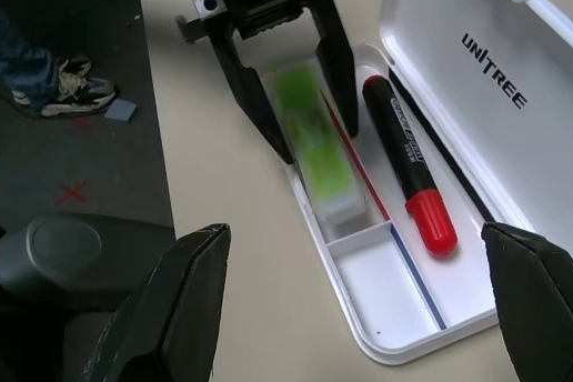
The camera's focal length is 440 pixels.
- Viewed from the camera, which direction does the green highlighter at pixel 313,142 move if it trades places with the marker at pixel 402,142: left or right?
- Right
- After an up-down flip of the picture, where would the marker at pixel 402,142 sit relative to the green highlighter at pixel 313,142: right or left?
- Right
